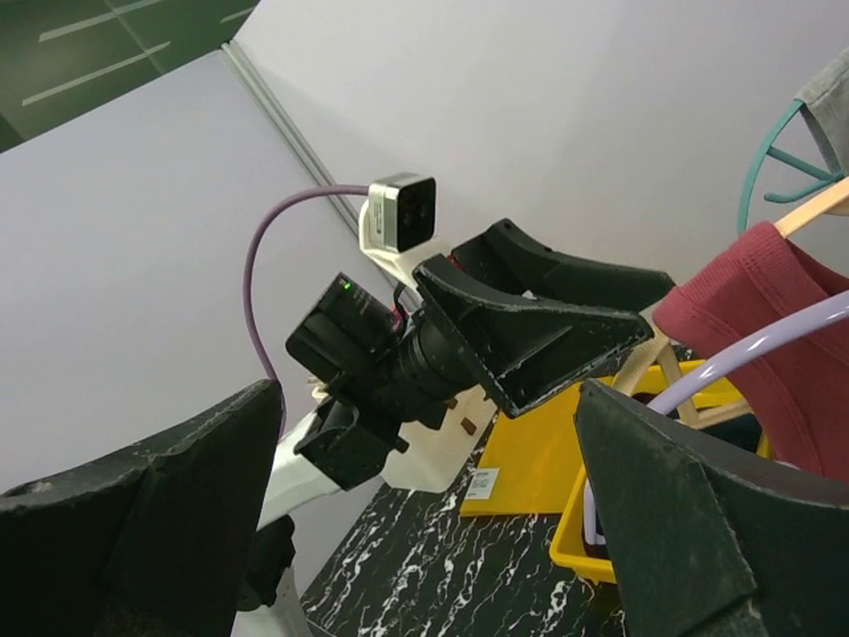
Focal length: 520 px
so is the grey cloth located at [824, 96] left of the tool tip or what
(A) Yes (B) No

(B) No

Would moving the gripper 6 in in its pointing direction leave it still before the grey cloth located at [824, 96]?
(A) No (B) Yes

(B) Yes

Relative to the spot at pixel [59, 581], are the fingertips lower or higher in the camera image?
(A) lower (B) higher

(B) higher

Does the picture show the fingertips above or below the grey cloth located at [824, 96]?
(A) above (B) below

(B) below

